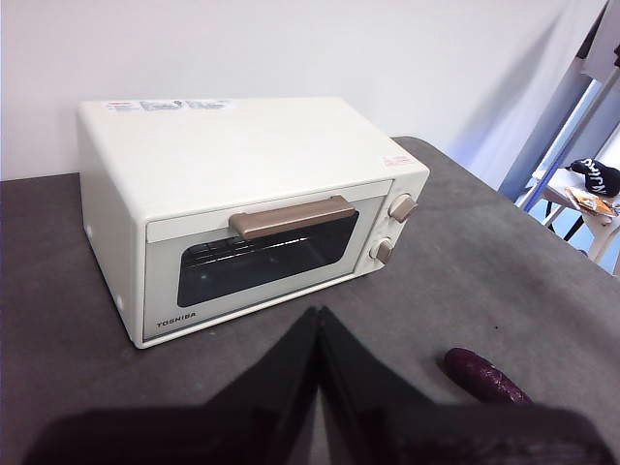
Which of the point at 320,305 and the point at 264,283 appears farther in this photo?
the point at 320,305

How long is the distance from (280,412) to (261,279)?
439 mm

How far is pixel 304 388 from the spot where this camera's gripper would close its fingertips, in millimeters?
27

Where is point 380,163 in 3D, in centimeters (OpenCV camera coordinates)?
(7.6, -8.4, 53.0)

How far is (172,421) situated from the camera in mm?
55

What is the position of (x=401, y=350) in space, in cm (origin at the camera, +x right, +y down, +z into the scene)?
(11.2, 15.5, 58.4)

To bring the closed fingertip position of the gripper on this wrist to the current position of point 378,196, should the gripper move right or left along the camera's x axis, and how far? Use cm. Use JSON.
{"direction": "right", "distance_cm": 7.3}

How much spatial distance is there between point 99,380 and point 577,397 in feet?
1.964

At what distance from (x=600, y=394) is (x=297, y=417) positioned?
68.3 cm

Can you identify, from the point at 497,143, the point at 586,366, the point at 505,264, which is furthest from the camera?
the point at 497,143

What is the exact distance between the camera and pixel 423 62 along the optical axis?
3.334ft

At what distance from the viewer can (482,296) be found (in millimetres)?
714

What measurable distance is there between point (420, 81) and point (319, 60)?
0.328 m

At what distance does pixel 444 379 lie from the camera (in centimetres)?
56.4

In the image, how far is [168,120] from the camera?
1.577 feet

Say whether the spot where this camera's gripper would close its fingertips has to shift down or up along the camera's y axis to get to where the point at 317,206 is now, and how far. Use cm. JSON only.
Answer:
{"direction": "up", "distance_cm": 5.7}

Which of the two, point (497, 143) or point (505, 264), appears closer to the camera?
point (505, 264)

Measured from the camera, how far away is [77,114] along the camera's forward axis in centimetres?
46.2

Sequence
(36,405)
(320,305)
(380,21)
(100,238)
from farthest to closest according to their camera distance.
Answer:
1. (380,21)
2. (320,305)
3. (100,238)
4. (36,405)

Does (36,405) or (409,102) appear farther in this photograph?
(409,102)

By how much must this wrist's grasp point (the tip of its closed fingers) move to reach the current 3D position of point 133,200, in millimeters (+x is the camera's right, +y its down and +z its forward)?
(-154, -57, 244)

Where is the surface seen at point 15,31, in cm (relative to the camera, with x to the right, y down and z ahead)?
(-37.3, -25.0, 54.3)

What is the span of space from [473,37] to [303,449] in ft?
3.818

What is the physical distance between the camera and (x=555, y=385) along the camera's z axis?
606 millimetres

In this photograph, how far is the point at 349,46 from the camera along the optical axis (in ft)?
2.817

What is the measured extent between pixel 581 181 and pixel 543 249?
140.1 centimetres

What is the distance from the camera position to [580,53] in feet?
4.744
